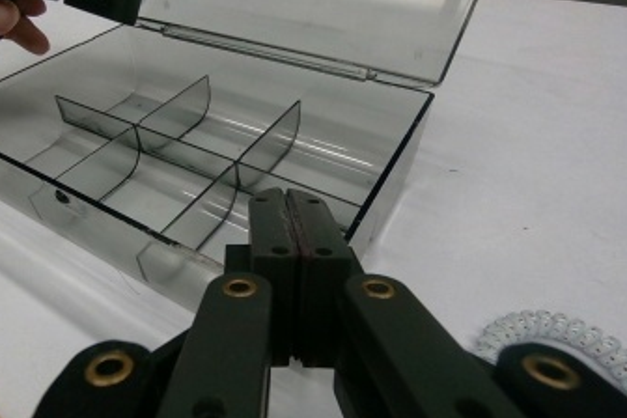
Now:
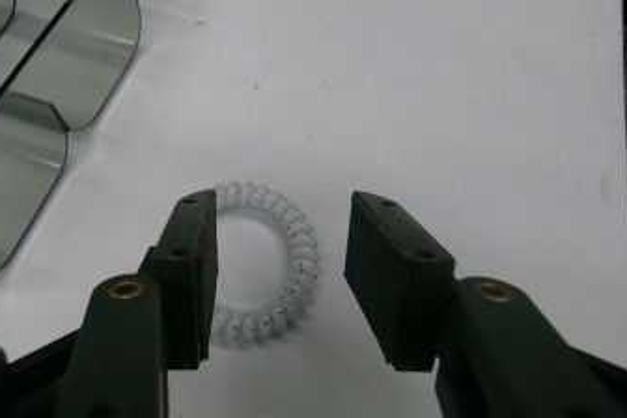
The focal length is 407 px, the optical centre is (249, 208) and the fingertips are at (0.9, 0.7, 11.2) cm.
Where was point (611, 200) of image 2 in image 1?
out of view
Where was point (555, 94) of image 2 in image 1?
out of view
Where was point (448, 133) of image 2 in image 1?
out of view
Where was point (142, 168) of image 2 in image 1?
[429, 285]
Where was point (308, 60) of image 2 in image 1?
[571, 212]
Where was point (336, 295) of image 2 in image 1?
out of view
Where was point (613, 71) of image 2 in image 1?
out of view
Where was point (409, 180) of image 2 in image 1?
out of view
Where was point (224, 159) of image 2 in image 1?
[512, 289]
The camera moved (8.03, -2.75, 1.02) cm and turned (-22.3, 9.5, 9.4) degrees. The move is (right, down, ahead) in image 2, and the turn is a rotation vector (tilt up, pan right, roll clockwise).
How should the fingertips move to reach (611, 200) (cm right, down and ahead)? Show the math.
In image 1: out of view, so can't triangulate
Depth by eye ≈ 14.7 cm
Right of the camera = (x - centre x) × depth / focal length = (611 - 249) × 14.7 / 407 = 13.1 cm
Down from the camera = (y - centre y) × depth / focal length = (200 - 208) × 14.7 / 407 = -0.3 cm
Offset = (right, down, depth) - fingertips = (13.1, -0.3, 14.7) - (0.9, 0.7, 11.2) = (12.2, -1.0, 3.5) cm
Would closing now pinch that exact spot? no
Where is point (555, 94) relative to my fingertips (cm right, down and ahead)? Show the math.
In image 1: out of view, so can't triangulate
Depth by eye ≈ 16.7 cm
Right of the camera ≈ 12.7 cm
Down from the camera ≈ -4.8 cm
Offset = (right, down, depth) - fingertips = (12.7, -4.8, 16.7) - (0.9, 0.7, 11.2) = (11.8, -5.5, 5.5) cm
Would closing now pinch that exact spot? no
